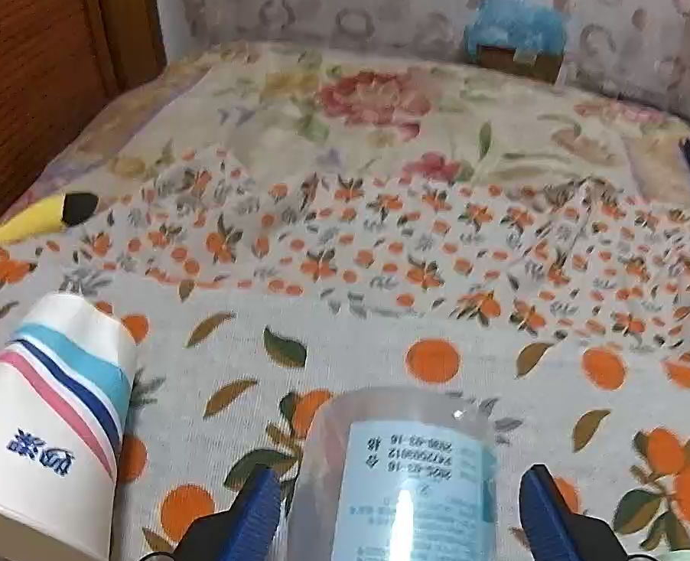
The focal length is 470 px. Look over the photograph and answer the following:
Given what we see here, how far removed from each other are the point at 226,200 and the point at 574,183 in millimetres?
530

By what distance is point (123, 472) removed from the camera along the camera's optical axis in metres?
0.15

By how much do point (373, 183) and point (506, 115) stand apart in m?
0.40

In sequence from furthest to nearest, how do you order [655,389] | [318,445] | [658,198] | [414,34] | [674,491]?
1. [414,34]
2. [658,198]
3. [655,389]
4. [674,491]
5. [318,445]

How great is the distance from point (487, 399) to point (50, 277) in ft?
0.79

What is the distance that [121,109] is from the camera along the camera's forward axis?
35.95 inches

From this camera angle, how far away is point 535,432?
15.7 cm

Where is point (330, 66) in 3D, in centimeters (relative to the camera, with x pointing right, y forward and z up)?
(-4.7, 111.1, 54.3)

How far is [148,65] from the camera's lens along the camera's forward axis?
1.63 meters

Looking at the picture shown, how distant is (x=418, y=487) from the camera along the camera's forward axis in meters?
0.10

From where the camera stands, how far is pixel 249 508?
9.1 centimetres

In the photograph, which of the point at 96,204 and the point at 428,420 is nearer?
the point at 428,420

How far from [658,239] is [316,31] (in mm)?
1630

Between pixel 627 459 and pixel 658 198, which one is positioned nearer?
pixel 627 459

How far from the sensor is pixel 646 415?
0.16m

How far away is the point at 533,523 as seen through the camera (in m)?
0.09

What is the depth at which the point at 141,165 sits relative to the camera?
78.3 centimetres

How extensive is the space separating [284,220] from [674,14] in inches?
66.23

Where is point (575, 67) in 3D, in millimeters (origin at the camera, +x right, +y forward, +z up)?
(857, 1557, 872)

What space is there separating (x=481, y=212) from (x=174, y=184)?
48.1cm

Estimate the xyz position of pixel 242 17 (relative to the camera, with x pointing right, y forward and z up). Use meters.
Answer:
(-0.467, 1.798, 1.158)

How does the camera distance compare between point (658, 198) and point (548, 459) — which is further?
point (658, 198)

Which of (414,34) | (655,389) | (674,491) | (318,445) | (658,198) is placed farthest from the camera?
(414,34)
